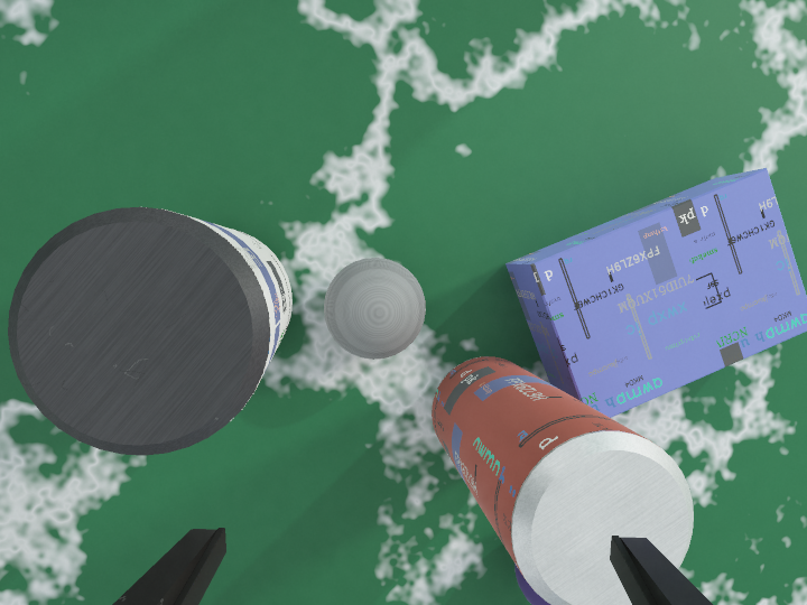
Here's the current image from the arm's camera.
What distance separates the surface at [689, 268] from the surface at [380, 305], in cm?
about 13.7 centimeters
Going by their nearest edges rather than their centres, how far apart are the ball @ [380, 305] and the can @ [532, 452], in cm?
about 2.7 centimeters
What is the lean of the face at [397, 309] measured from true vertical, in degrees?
about 69 deg
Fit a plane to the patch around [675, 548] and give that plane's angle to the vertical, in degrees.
about 90 deg
